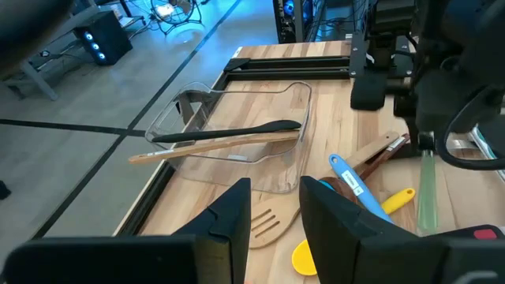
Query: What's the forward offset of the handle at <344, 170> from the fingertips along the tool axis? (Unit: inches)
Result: Estimated 9.6in.
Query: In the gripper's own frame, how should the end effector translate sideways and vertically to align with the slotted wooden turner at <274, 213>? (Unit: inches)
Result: You'd move 0.7in to the right and 6.8in down.
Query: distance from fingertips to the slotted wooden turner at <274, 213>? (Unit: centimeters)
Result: 28.6cm, roughly.
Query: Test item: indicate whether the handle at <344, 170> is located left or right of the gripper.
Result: Right, that's it.
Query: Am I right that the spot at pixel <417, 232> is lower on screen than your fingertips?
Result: Yes.
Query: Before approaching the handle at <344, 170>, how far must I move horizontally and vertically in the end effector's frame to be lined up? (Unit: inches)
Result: Shift 4.8in to the right and 4.3in down.
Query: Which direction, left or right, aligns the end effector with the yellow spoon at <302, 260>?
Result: right
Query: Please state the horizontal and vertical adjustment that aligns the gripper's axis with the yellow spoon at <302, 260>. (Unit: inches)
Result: Move 2.0in to the right and 7.5in down.
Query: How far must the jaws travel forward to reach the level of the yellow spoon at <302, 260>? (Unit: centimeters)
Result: 15.5cm more.
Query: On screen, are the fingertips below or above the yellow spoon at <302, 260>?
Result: In the image, the fingertips are above the yellow spoon at <302, 260>.
